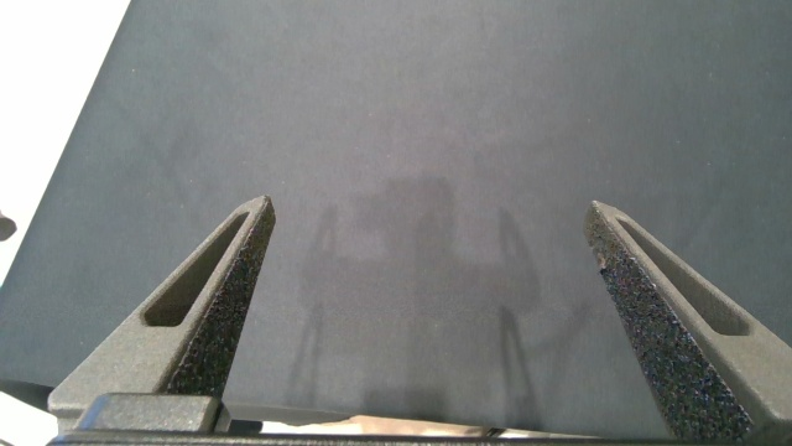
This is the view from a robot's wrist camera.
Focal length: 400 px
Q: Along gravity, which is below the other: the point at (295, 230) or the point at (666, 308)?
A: The point at (295, 230)
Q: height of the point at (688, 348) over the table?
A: 14.6 cm
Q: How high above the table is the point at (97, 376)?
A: 15.8 cm
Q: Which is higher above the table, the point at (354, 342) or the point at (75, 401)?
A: The point at (75, 401)
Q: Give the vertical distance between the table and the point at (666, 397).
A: 13.5 cm
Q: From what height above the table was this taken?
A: 22.9 cm
